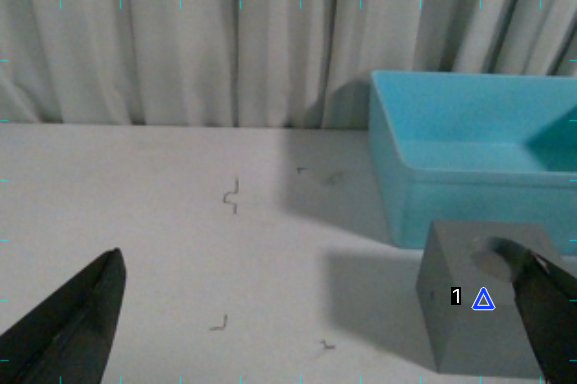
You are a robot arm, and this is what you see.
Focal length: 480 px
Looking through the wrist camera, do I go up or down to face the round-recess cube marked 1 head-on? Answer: Down
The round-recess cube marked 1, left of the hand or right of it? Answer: Right
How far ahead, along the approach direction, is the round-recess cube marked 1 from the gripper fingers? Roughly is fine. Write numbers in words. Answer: Six inches
